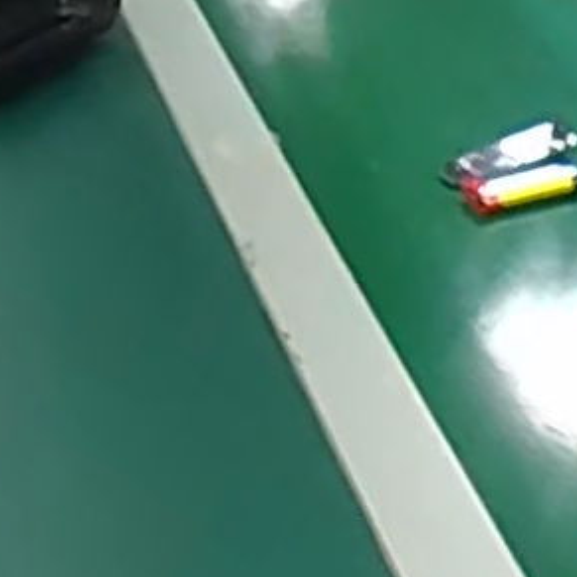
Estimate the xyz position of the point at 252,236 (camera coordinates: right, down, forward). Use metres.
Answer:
(-0.015, -0.022, 0.589)

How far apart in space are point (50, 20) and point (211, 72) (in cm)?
8.4

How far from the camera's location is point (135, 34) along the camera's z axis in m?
0.720

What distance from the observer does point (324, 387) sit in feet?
1.668

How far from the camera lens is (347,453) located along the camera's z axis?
1.580 feet

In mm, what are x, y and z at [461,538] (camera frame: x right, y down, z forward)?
(57, 83, 462)

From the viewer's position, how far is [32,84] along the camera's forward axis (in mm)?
679

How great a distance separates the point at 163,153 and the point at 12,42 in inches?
4.10

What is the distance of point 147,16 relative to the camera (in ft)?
2.413

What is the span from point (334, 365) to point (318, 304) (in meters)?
0.037

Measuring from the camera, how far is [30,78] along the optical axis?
2.232 ft

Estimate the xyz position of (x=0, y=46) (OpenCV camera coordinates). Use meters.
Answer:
(-0.140, -0.118, 0.678)

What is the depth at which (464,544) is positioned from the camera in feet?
1.511

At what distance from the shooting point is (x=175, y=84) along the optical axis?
0.690 meters

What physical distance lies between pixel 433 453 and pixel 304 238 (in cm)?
13.0

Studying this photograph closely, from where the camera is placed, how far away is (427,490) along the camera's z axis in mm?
476
